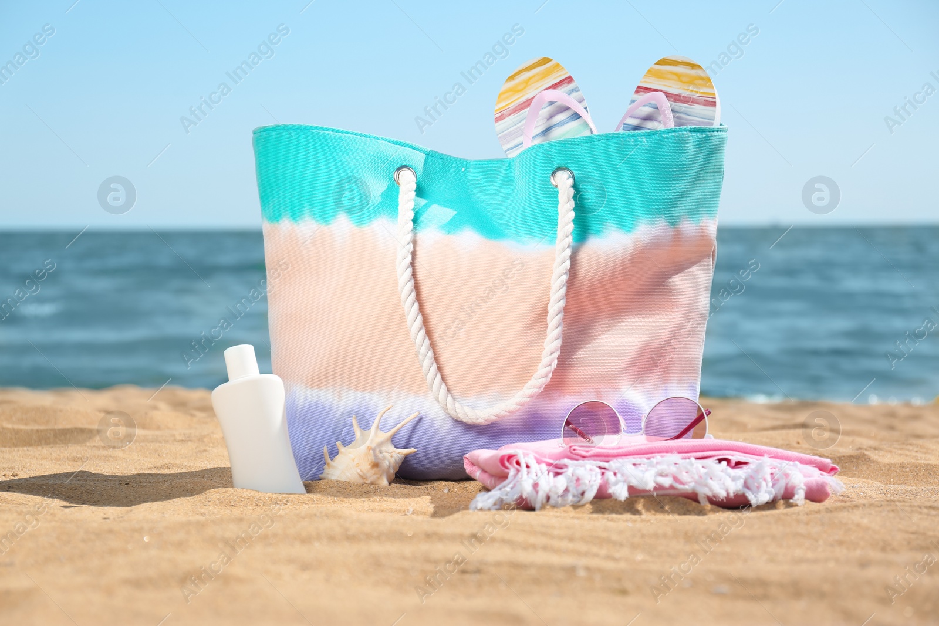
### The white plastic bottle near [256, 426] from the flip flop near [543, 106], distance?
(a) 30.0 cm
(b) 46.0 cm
(b) 46.0 cm

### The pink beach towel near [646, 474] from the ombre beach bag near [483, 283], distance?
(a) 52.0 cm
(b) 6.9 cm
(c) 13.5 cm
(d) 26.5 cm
(d) 26.5 cm

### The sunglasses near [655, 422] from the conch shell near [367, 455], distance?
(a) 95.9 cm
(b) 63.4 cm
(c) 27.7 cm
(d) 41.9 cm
(c) 27.7 cm

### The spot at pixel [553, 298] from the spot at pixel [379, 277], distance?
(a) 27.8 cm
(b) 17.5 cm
(b) 17.5 cm

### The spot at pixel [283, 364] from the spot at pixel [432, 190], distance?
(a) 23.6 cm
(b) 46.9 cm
(a) 23.6 cm

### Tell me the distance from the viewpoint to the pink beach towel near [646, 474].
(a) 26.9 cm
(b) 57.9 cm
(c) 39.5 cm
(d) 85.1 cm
(d) 85.1 cm

